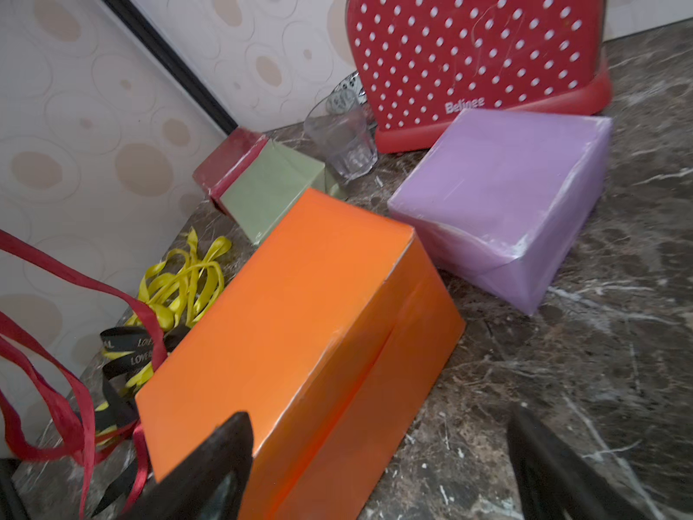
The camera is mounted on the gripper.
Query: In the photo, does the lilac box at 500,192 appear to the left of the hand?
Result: No.
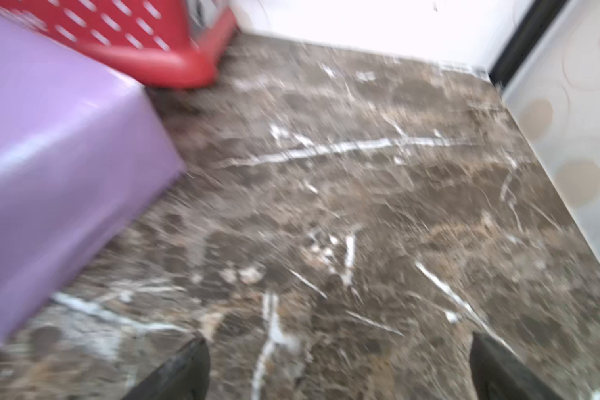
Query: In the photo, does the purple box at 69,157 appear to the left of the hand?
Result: Yes.
